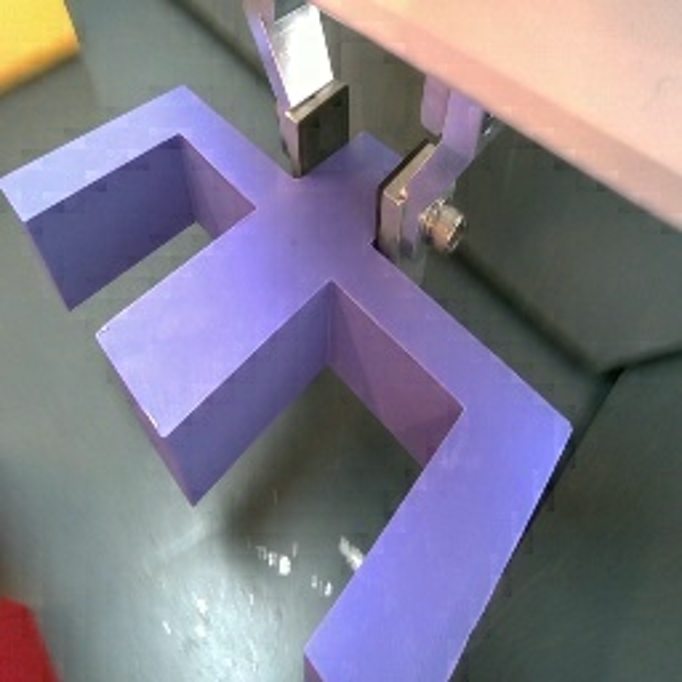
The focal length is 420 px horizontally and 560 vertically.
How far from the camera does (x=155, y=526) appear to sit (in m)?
0.159

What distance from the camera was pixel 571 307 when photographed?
189 mm

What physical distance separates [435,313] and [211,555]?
0.354 ft

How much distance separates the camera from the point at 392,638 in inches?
2.96

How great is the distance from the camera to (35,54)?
273 mm

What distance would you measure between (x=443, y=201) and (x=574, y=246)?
10.6 cm

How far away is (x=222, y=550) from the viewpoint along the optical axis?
0.156 meters

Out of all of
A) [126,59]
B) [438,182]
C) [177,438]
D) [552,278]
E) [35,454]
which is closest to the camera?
[177,438]

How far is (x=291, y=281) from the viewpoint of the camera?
0.370 feet

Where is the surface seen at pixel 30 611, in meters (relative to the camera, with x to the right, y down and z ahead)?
(-0.107, 0.072, 0.145)

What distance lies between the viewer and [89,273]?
0.140 metres

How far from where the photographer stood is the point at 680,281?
0.555ft

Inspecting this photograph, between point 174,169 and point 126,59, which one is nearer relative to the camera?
point 174,169

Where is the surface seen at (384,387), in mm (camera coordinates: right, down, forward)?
(15, 10, 118)

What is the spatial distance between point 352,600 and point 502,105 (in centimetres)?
7.2

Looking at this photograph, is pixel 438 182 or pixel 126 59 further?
pixel 126 59

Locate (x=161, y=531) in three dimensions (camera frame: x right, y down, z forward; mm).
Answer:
(-66, 55, 158)

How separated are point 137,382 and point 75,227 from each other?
60mm

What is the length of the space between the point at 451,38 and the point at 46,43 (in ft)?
1.026

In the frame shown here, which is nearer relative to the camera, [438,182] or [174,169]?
[438,182]

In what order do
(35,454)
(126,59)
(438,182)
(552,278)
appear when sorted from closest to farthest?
(438,182) < (35,454) < (552,278) < (126,59)

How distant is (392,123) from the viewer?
0.228 metres

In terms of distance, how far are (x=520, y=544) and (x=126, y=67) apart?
31.8cm
